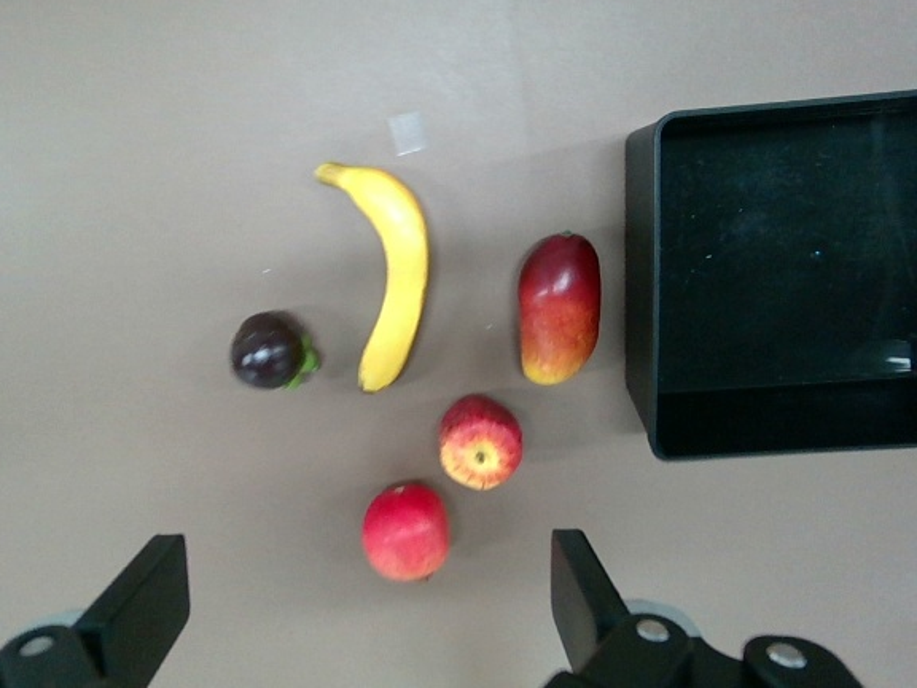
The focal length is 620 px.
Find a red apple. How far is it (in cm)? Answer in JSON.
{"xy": [405, 527], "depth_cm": 51.4}
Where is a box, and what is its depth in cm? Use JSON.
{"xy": [769, 234], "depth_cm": 49.1}
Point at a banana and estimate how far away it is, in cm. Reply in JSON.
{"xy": [387, 203], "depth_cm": 46.6}
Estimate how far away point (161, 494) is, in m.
0.584
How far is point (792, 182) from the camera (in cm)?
47.9
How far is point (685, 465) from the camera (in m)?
0.549
